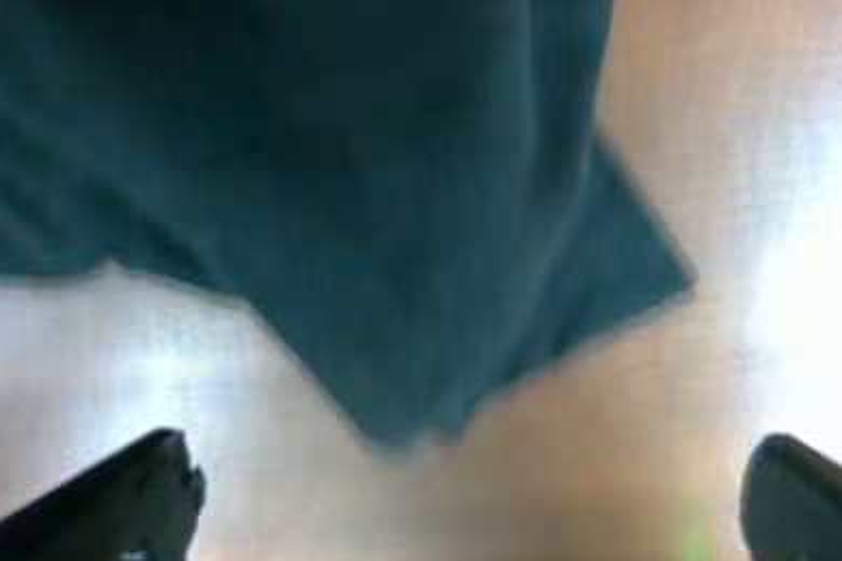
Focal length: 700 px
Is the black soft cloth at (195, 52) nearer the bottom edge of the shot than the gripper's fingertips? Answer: No.
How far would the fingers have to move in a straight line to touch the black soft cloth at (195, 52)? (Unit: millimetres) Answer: 141 millimetres.
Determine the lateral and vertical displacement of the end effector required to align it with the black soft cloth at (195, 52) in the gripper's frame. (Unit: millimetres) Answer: Left by 74 millimetres / up by 32 millimetres.
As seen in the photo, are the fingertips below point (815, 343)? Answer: Yes.
